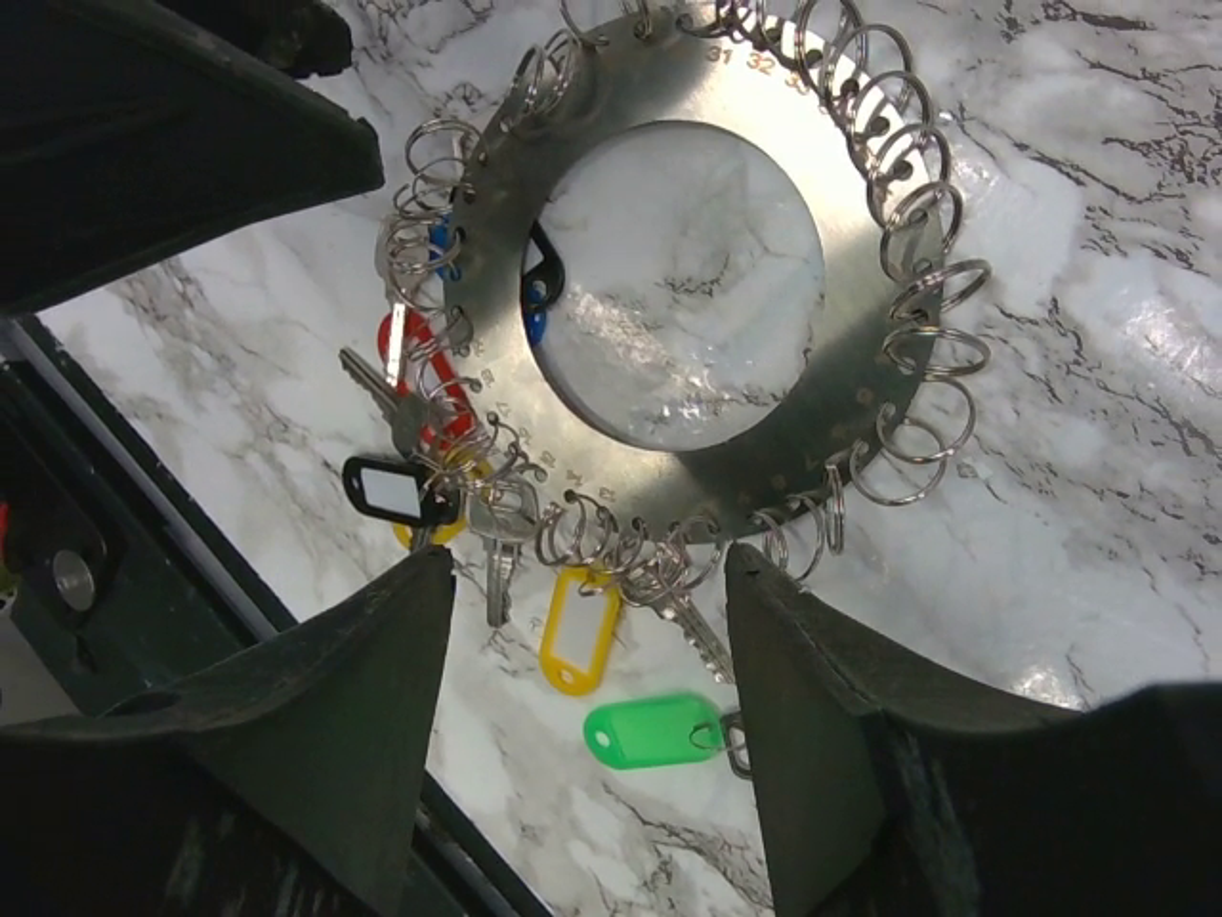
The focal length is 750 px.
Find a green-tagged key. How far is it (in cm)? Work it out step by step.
Pixel: (655, 730)
Opposite edges: (650, 698), (657, 767)
Size in the image = √((657 - 650)² + (767 - 698)²) = 69 px
Real size ≈ 2.3 cm
Depth = focal length × real size / size in the image = 750 × 2.3 / 69 = 25.0 cm
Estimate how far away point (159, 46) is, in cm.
11.7
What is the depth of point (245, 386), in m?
0.28
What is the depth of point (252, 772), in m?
0.07
